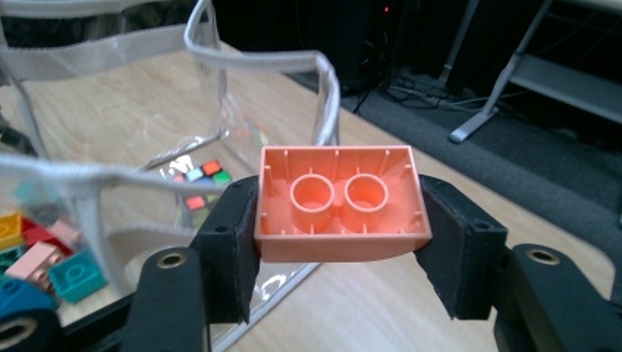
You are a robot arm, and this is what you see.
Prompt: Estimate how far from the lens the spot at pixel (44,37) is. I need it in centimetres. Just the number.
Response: 23.6

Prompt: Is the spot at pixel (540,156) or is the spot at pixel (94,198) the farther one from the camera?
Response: spot at pixel (540,156)

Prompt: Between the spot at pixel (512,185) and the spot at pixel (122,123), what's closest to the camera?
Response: spot at pixel (122,123)

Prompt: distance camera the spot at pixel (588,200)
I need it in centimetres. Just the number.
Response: 144.9

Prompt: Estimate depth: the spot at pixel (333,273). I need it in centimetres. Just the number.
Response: 32.2

